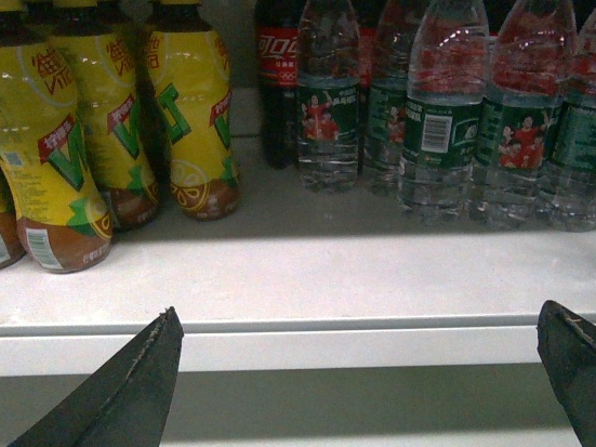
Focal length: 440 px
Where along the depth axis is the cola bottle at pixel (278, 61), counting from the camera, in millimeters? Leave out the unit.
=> 464
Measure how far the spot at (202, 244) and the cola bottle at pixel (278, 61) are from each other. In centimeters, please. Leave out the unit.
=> 21.2
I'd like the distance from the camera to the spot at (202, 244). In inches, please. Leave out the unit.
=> 15.5
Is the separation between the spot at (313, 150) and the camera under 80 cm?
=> yep
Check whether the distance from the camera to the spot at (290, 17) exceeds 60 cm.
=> nope
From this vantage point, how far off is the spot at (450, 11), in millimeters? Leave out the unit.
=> 340
